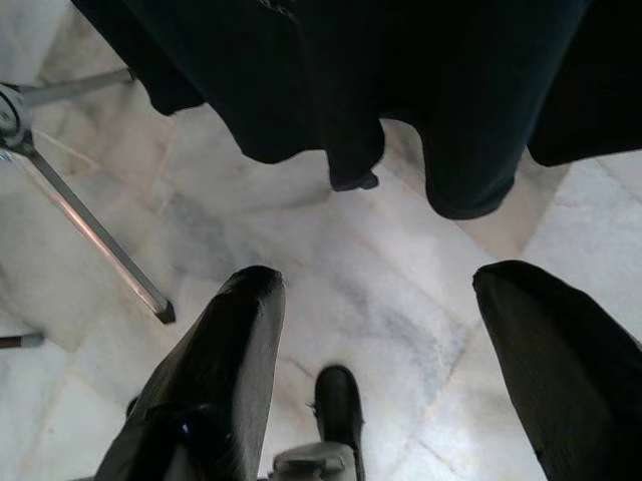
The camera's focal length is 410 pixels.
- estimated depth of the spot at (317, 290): 67 cm
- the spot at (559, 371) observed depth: 7 cm
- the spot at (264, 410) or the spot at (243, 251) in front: the spot at (264, 410)
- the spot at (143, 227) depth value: 71 cm
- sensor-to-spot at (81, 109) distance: 76 cm
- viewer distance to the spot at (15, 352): 71 cm
